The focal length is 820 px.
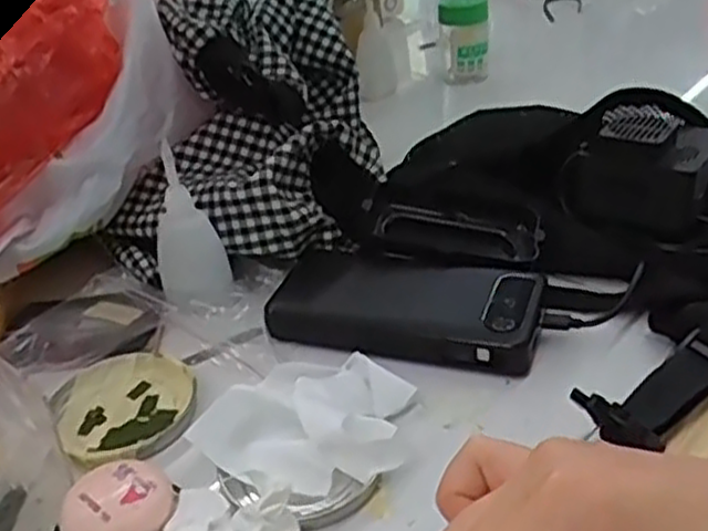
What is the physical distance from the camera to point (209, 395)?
46.3cm

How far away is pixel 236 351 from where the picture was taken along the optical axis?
475mm

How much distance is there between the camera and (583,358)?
453mm

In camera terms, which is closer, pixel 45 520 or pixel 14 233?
pixel 45 520

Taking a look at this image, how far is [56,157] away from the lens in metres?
0.508

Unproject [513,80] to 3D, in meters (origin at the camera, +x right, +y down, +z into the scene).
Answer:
(0.244, -0.283, 1.235)

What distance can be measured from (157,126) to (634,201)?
0.316 m

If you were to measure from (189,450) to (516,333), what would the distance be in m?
0.177

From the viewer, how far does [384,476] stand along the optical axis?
15.13 inches

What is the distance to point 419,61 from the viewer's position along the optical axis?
1.124m

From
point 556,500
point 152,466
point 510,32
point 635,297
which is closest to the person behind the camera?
point 556,500

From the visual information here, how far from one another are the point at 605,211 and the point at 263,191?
224 mm

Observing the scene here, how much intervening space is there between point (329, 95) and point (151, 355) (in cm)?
25.7

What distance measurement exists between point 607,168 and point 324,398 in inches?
9.65

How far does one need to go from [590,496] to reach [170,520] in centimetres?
23.0

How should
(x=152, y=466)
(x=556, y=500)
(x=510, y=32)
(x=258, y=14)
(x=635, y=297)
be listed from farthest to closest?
1. (x=510, y=32)
2. (x=258, y=14)
3. (x=635, y=297)
4. (x=152, y=466)
5. (x=556, y=500)

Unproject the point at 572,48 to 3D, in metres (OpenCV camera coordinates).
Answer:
(0.296, -0.295, 1.094)

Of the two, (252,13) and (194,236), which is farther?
(252,13)

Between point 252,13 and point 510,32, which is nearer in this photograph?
point 252,13

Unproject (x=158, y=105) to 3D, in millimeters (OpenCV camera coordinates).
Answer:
(-130, -107, 543)

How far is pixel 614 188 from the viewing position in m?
0.526

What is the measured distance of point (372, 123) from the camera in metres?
0.838

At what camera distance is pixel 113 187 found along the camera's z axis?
524 mm
